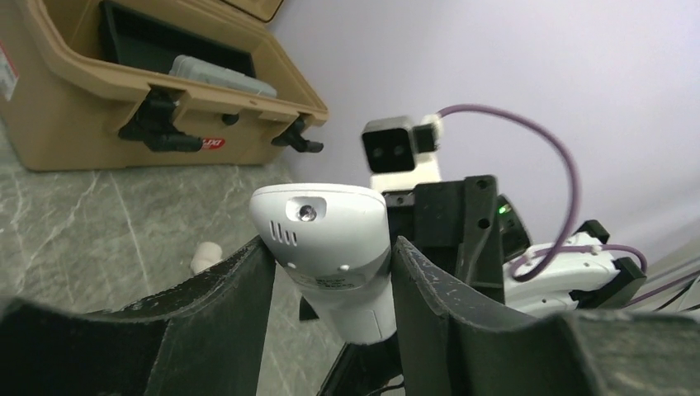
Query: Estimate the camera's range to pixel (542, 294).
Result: 0.428 m.
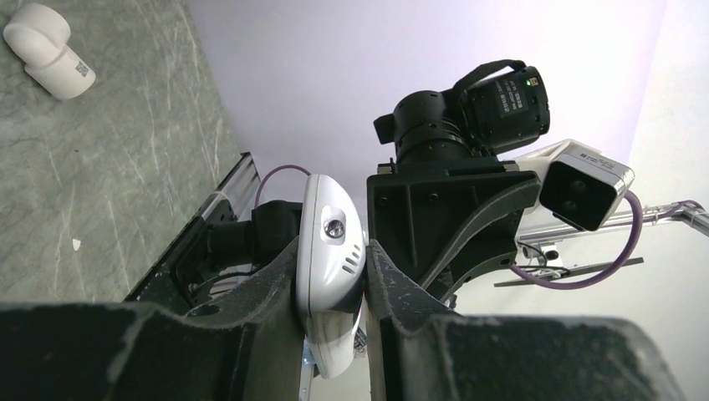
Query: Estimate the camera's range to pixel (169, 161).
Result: 0.467 m.
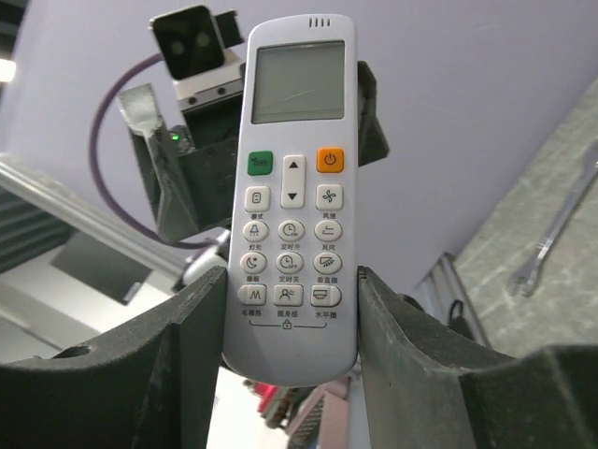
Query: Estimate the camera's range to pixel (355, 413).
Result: 0.751 m.
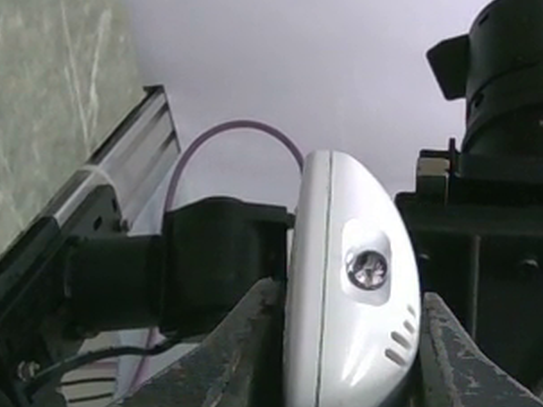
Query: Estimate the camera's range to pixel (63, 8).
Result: 0.593 m.
